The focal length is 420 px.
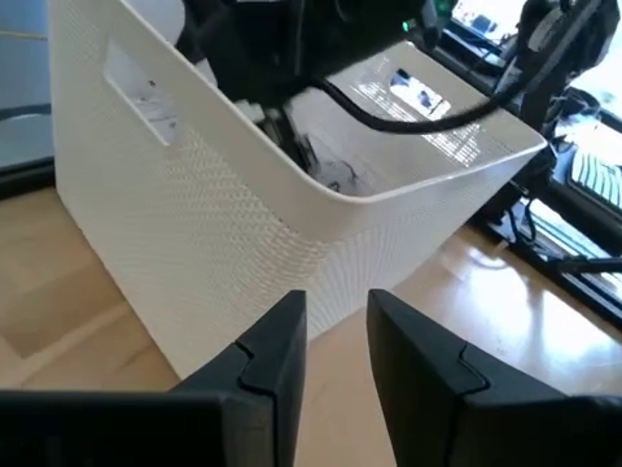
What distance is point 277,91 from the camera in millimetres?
255

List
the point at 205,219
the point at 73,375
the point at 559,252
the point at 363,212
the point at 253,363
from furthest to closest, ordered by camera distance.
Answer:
the point at 559,252
the point at 73,375
the point at 205,219
the point at 363,212
the point at 253,363

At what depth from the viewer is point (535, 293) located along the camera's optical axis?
26.10 inches

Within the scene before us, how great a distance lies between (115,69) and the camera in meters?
0.24

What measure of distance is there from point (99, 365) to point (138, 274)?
6.9cm

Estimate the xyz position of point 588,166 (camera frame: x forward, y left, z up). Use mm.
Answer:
(1076, -698, 168)

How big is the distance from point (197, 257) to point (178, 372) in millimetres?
118

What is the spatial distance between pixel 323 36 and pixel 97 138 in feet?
0.53

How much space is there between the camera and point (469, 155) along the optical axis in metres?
0.46

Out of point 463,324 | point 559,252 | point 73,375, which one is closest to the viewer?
point 73,375

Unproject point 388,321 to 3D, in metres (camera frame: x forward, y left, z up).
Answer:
(0.086, -0.016, -0.018)

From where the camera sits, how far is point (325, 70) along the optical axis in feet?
0.90

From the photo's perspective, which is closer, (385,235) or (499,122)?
(385,235)

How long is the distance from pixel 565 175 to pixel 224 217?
3.260ft

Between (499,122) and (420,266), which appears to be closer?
(499,122)

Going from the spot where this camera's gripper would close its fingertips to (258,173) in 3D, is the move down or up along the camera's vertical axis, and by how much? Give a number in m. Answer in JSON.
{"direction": "up", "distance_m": 0.045}

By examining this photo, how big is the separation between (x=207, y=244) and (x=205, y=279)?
0.02 metres

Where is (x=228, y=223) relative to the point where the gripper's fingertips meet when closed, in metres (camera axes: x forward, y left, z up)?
(0.090, 0.045, 0.025)

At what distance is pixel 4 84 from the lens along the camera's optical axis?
5.988 feet

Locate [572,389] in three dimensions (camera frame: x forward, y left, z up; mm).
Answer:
(518, -318, -191)

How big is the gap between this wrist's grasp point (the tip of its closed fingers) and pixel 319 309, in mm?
149

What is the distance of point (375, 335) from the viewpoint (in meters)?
0.10

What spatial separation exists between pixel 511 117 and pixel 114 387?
1.405 feet

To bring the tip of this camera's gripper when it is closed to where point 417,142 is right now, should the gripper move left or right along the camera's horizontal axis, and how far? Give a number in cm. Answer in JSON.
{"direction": "right", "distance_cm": 11.7}

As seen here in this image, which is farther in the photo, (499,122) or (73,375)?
(499,122)

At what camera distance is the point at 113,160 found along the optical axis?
267 mm

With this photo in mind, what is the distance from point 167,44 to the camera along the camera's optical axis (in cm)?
19.2
